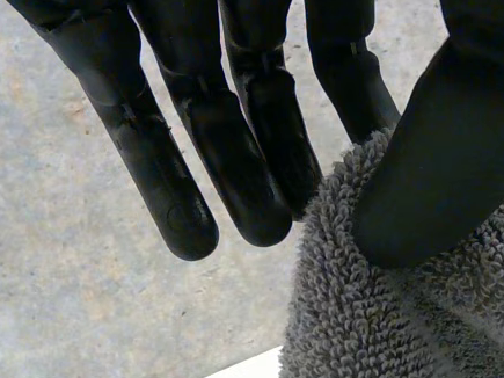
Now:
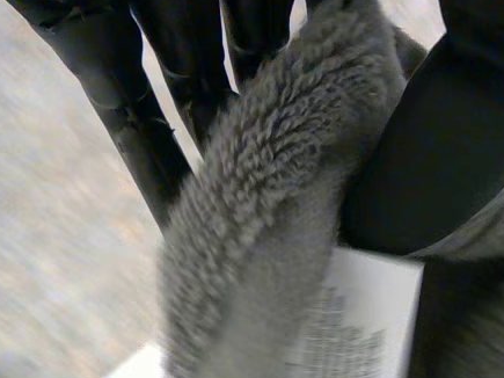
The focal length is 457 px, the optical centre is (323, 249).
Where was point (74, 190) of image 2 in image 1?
[63, 258]
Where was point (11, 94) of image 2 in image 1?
[41, 158]
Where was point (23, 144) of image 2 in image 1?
[33, 203]
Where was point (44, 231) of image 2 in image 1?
[18, 288]
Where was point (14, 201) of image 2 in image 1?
[2, 252]
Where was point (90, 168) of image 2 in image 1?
[87, 242]
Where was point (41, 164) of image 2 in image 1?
[42, 225]
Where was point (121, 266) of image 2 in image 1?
[79, 342]
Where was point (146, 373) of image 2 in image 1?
out of view
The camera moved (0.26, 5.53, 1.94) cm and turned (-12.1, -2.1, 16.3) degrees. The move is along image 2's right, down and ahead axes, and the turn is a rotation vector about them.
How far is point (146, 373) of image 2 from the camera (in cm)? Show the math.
Same point in image 1: out of view, so can't triangulate
Estimated depth ≈ 57.0 cm
